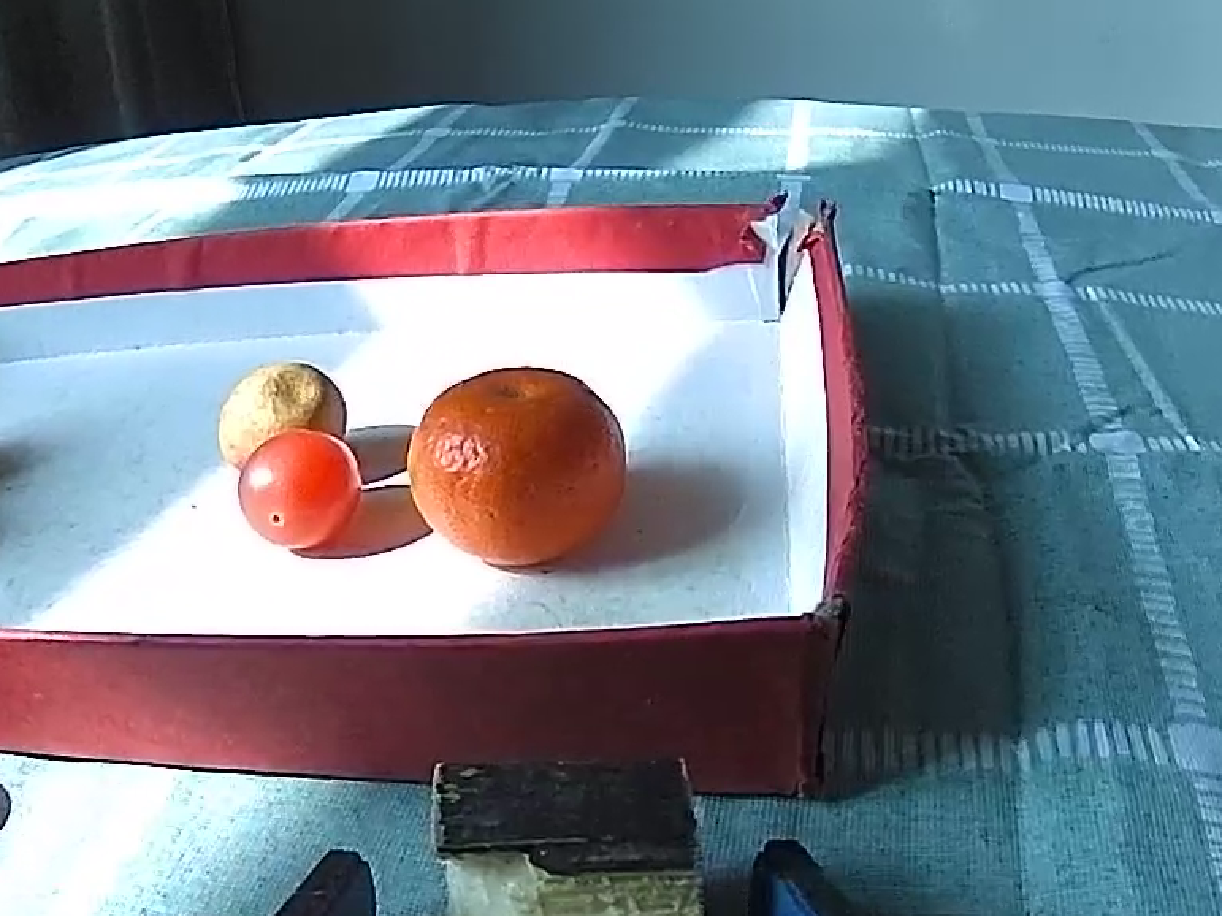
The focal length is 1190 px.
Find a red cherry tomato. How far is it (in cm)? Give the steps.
Position in the image: (303, 479)
Edges: (257, 531), (344, 444)
Span in the image = sqrt((344 - 257)^2 + (531 - 444)^2) = 123 px
Physical span ≈ 2.6 cm
Distance = focal length * physical span / span in the image = 1190 * 2.6 / 123 = 25.2 cm
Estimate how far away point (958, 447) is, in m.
0.267
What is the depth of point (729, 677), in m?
0.169
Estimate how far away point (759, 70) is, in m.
1.037
